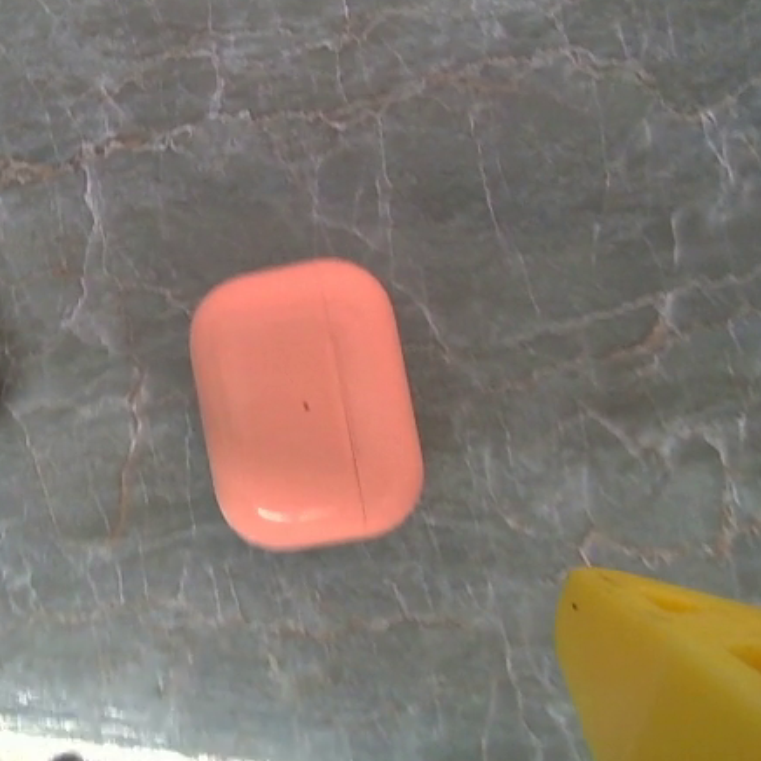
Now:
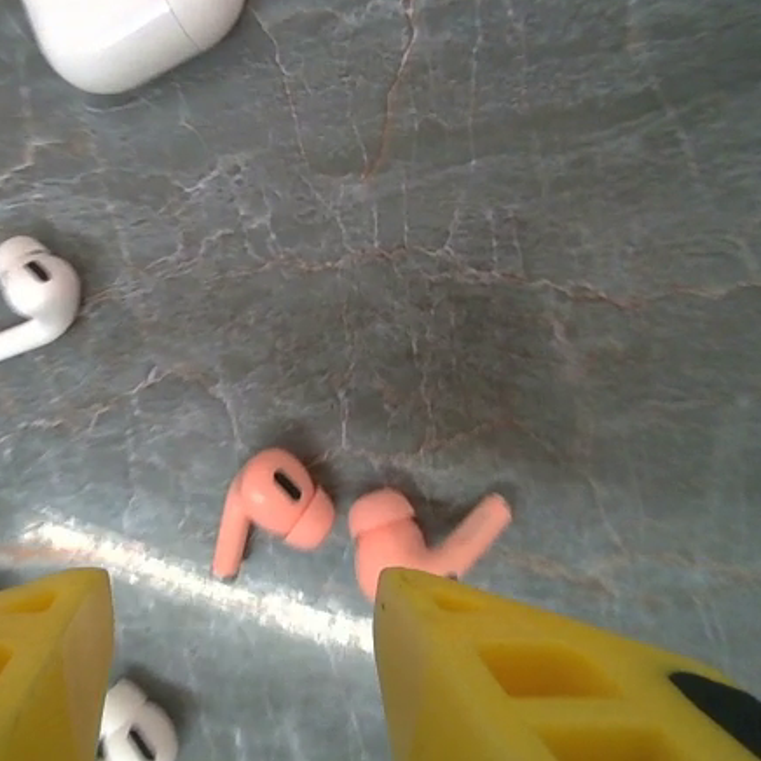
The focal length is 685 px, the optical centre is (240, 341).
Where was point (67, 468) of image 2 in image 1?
out of view
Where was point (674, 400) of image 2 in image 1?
[364, 712]
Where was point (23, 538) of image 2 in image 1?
out of view
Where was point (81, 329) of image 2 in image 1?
out of view
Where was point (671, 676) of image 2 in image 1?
on the gripper
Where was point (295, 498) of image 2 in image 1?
out of view
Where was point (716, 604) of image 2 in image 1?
out of view
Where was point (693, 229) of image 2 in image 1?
[361, 577]
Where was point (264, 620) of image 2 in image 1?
out of view
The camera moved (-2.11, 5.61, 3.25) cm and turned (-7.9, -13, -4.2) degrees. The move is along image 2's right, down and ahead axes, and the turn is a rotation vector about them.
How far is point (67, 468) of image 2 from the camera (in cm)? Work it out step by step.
In image 1: out of view, so can't triangulate
Depth by eye: about 16.1 cm
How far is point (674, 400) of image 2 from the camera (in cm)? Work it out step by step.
In image 1: (364, 712)
Lens distortion: small
With the camera's turn undone = (364, 712) rotated by (7.9, 13, 4.2) degrees = (495, 630)
Disparity in y = 630 - 400 = 230 px
Pixels from centre = 630 - 341 = 289 px
Depth = (focal length * move down - pixels from centre * move ahead) / disparity = (685 * 5.61 - 289 * 3.25) / 230 = (3842.85 - 939.25) / 230 = 2903.6 / 230 = 12.6 cm
